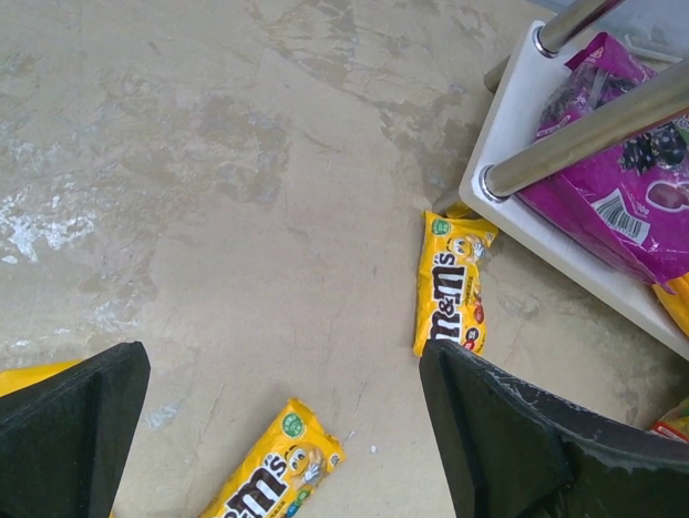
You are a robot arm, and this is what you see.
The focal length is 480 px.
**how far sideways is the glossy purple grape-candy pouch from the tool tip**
right 24.4 centimetres

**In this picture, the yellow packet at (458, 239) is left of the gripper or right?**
right

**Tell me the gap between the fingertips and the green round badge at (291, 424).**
18.1 centimetres

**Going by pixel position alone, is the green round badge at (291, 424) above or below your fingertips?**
below

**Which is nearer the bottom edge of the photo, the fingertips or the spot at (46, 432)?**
the spot at (46, 432)

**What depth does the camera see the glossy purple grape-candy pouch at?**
34.4 centimetres

